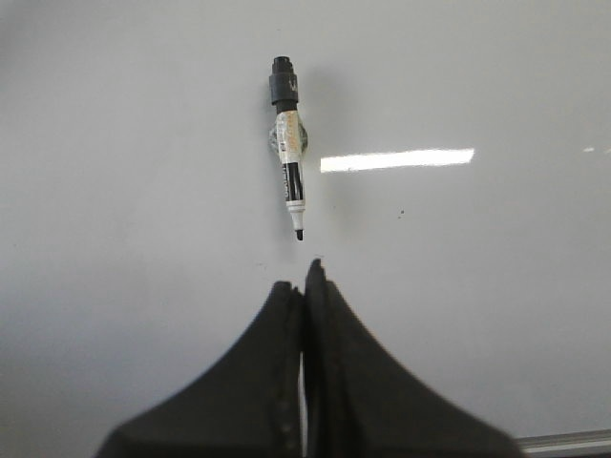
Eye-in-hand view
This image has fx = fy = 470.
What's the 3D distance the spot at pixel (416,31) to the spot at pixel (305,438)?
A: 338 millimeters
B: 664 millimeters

A

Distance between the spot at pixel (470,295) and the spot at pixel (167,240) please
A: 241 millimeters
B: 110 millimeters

A

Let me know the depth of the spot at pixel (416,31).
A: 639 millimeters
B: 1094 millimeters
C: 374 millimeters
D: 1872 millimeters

C

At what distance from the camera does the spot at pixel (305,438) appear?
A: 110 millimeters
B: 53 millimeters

A

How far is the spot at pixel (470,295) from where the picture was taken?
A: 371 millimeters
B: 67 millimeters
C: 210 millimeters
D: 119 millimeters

A

